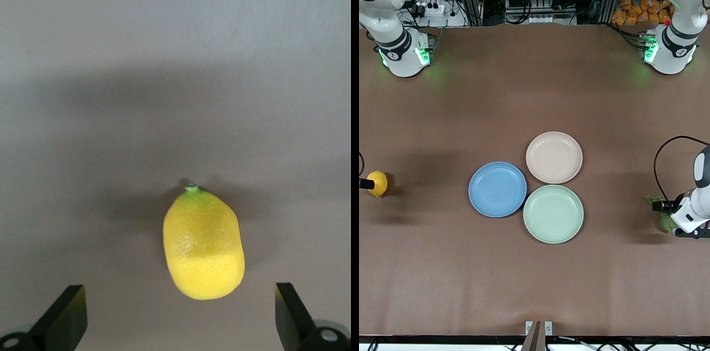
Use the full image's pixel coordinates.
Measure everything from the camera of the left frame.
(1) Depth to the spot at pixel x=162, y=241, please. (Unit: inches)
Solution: 10.9 inches
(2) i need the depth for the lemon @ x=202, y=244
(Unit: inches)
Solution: 8.5 inches
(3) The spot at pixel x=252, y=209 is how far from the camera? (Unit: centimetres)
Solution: 25.9 centimetres
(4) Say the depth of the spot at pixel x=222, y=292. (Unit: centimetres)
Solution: 22.7 centimetres
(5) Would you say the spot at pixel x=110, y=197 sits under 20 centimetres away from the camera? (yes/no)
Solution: No
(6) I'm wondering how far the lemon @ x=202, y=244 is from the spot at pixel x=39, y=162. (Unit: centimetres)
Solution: 14.5 centimetres
